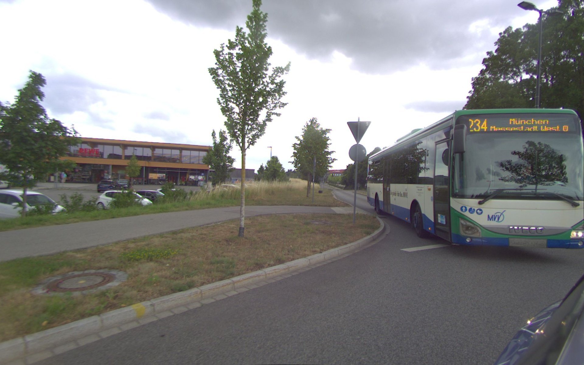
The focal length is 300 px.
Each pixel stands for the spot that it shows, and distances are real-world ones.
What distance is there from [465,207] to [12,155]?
13829mm

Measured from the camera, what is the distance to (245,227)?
859 cm

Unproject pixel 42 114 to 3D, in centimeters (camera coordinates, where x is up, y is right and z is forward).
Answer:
(249, -982, 1205)

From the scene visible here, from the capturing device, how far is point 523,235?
581 cm

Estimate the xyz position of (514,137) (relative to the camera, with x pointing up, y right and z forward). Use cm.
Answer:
(79, 449, 600)

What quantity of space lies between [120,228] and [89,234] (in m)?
0.77

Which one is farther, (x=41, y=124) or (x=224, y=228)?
(x=41, y=124)

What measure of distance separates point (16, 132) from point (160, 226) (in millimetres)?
6931

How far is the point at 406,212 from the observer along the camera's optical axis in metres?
9.71

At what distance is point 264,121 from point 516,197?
17.3 ft

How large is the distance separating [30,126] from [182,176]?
54.2 meters

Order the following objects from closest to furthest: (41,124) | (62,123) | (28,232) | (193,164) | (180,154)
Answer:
(28,232) → (41,124) → (62,123) → (193,164) → (180,154)

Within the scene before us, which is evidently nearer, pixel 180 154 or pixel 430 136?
pixel 430 136

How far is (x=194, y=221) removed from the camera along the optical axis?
30.0 feet

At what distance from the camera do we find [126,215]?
10273mm

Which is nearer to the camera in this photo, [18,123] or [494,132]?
[494,132]

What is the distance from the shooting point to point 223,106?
632 centimetres

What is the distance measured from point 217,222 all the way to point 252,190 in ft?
30.1

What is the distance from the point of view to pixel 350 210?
50.0ft

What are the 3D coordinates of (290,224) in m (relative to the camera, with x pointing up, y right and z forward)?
(-1.38, 0.09, 9.42)

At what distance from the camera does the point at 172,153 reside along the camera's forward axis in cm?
7328

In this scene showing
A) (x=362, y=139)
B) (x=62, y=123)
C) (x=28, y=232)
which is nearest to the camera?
(x=28, y=232)

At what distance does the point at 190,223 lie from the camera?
879 cm
